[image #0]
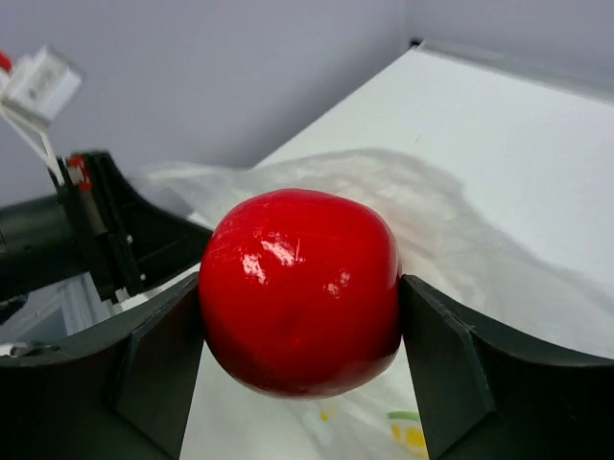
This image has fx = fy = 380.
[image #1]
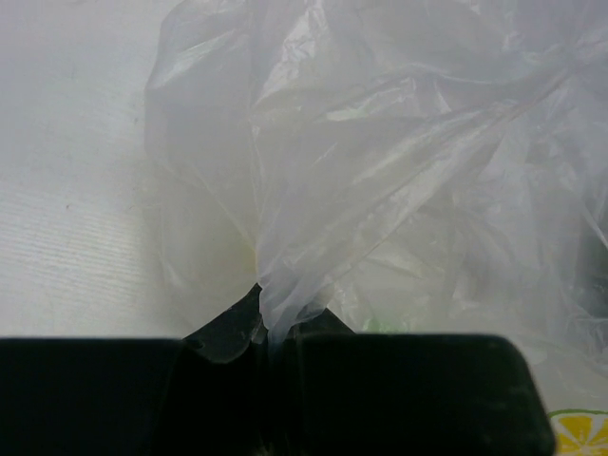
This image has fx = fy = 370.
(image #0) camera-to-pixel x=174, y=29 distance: 53.6 cm
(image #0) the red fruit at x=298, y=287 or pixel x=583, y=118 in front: the red fruit at x=298, y=287
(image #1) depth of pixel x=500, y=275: 27.0 cm
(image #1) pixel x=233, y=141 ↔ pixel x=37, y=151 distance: 11.7 cm
